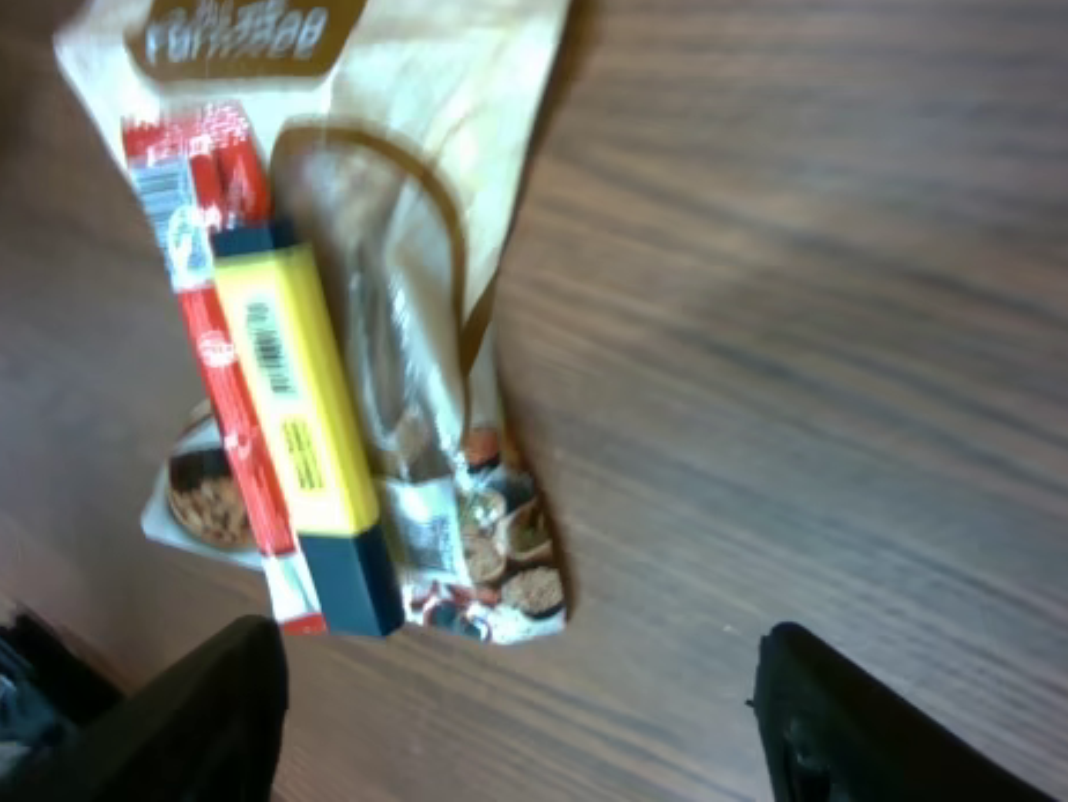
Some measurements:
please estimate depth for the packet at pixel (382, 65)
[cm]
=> 15.9 cm
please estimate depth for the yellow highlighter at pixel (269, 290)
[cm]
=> 17.8 cm
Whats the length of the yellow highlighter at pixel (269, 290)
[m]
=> 0.113 m
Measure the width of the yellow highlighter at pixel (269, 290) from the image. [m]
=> 0.024 m
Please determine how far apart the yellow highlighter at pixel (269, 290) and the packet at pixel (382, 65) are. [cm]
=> 5.8 cm
